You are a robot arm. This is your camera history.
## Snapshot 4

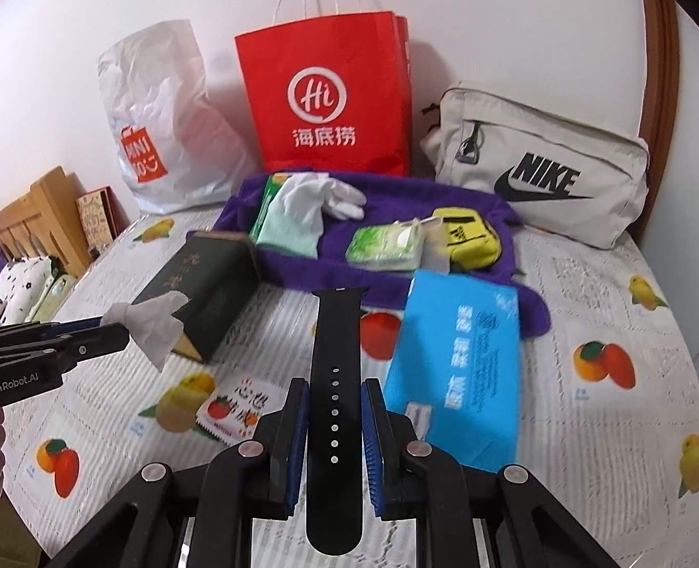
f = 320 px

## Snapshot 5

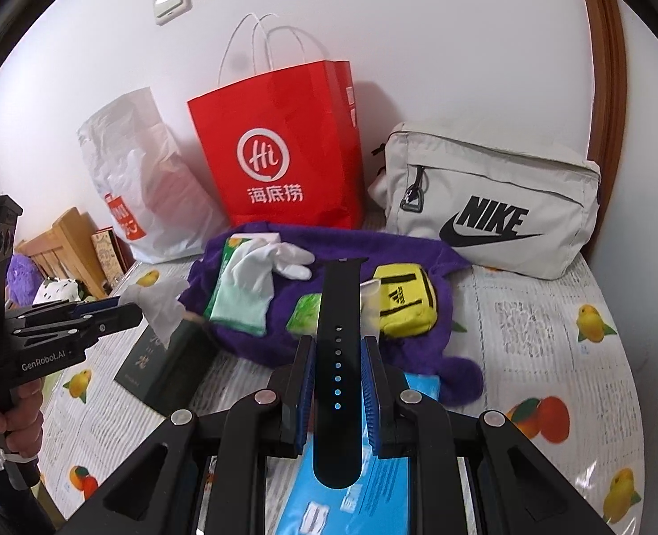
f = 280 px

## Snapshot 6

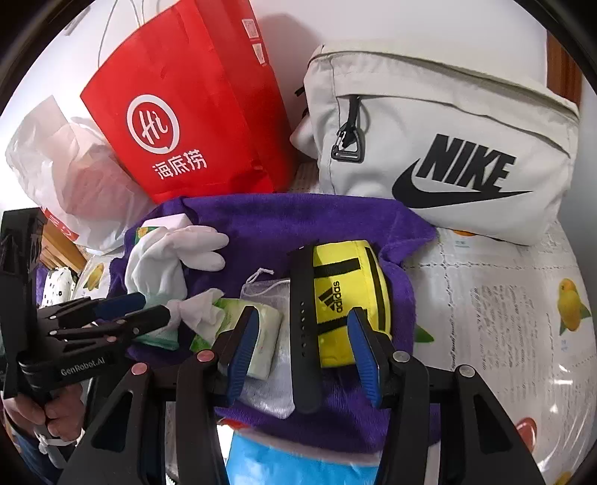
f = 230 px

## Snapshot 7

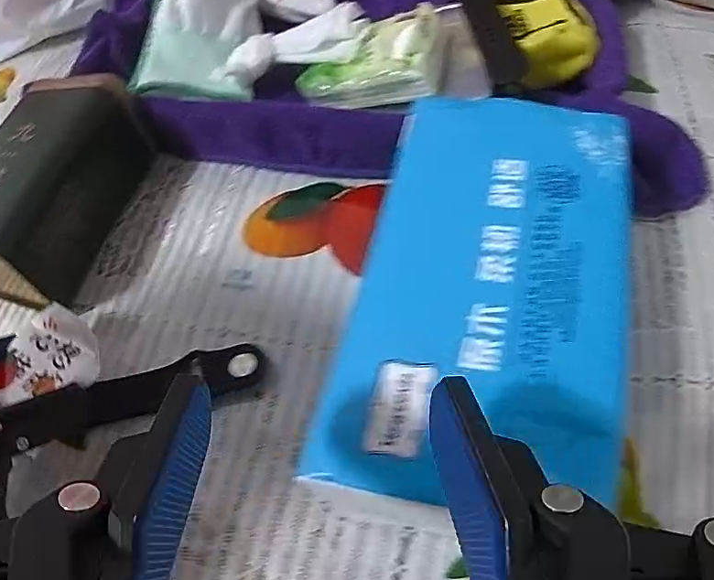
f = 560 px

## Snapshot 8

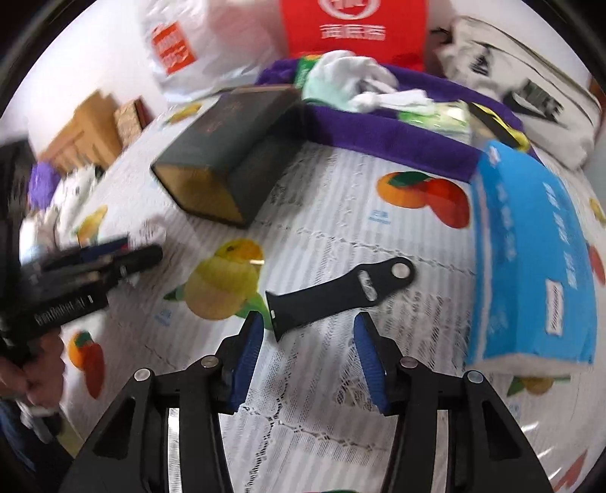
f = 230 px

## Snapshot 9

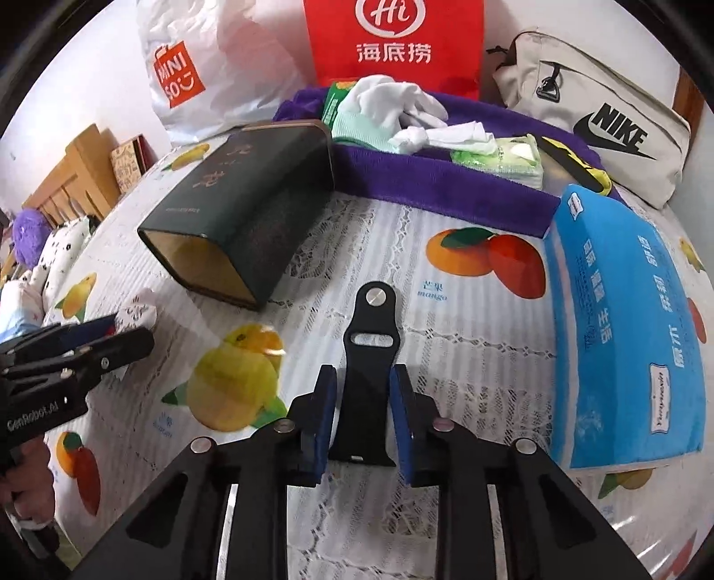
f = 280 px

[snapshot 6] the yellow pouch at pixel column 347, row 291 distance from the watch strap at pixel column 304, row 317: 4 cm
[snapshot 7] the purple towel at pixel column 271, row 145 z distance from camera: 28 cm
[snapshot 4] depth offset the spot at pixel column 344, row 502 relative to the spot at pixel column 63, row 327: -6 cm
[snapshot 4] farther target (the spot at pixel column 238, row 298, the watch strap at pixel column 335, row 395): the spot at pixel column 238, row 298
